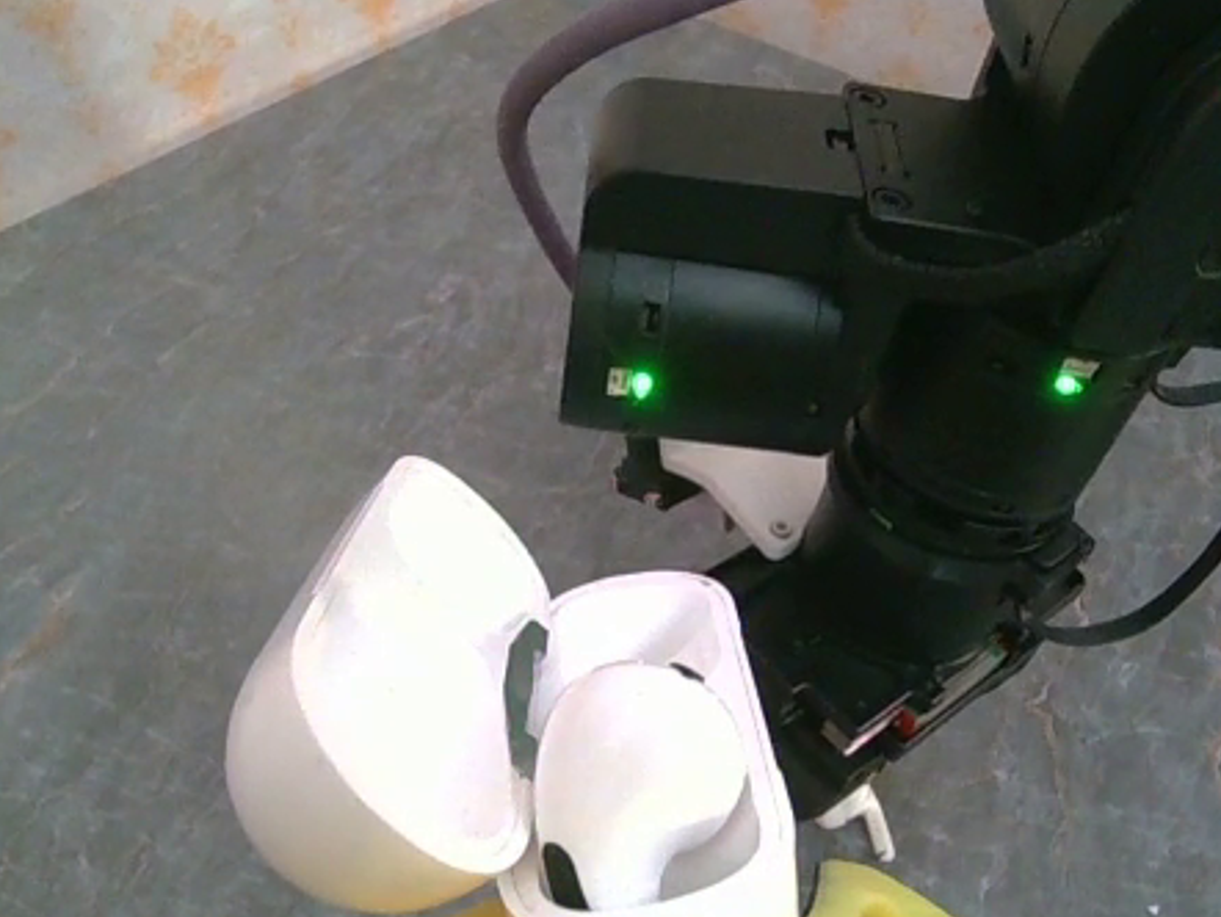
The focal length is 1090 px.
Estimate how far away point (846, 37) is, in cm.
76.4
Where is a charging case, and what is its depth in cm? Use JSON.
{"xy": [379, 794], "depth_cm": 6.6}
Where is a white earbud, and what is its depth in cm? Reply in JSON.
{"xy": [639, 771], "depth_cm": 7.4}
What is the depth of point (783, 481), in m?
0.297
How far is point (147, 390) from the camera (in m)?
0.497
